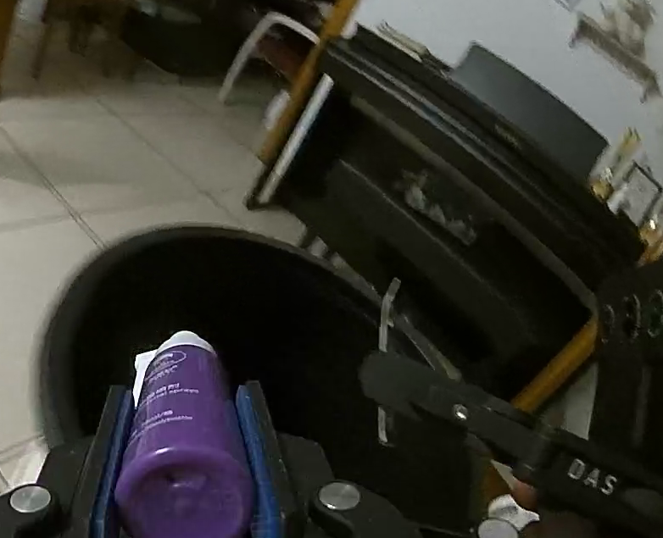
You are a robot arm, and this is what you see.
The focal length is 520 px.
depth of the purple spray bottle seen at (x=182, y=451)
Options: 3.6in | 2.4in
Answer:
3.6in
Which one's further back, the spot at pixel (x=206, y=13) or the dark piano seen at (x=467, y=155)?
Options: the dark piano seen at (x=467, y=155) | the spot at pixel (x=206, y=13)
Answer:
the spot at pixel (x=206, y=13)
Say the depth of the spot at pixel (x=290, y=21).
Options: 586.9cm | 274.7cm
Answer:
274.7cm
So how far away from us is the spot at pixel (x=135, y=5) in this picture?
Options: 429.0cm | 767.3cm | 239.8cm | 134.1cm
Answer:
239.8cm
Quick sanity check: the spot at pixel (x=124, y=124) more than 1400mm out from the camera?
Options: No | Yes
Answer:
Yes
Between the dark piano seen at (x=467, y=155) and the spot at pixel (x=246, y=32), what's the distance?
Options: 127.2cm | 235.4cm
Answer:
235.4cm
